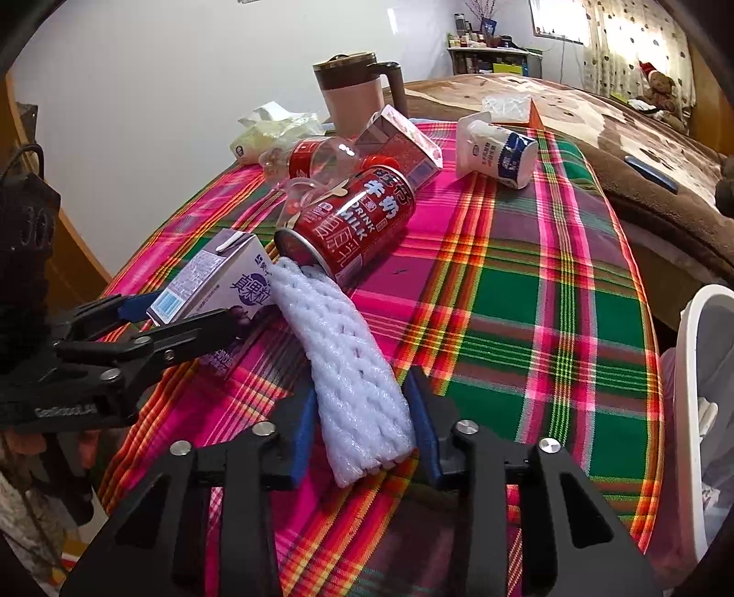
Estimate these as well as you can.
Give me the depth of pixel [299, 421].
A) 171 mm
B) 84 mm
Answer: B
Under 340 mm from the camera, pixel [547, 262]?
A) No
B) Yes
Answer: B
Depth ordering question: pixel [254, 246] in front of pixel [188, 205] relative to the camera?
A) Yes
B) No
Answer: A
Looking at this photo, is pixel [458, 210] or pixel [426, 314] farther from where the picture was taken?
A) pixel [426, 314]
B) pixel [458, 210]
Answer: B
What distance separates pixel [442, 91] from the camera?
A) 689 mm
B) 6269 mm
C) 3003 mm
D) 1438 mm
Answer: A
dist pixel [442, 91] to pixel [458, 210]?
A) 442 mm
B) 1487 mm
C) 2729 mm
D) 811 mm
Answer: D
